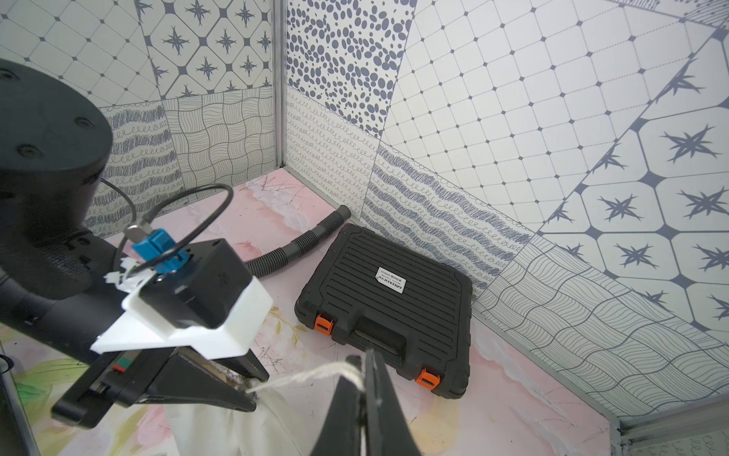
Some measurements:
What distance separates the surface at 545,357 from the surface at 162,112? They're about 109.8 cm apart.
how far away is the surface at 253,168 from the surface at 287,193 Somewhere around 18.3 cm.
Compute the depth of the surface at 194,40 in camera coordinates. 59.3 cm.
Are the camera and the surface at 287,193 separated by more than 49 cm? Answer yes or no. Yes.
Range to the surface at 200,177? That's 77.8 cm.
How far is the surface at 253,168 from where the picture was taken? It's 92.1 cm away.
